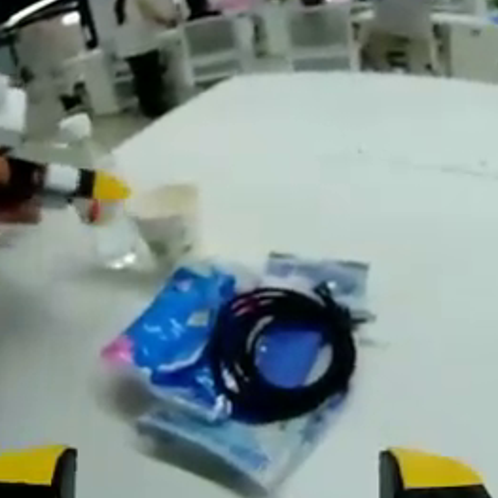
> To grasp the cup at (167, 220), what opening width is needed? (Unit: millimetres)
58 mm
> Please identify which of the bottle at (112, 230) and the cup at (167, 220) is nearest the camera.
The cup
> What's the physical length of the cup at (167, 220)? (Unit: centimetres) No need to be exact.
8 cm
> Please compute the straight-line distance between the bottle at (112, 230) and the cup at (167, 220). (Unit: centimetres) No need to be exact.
9 cm
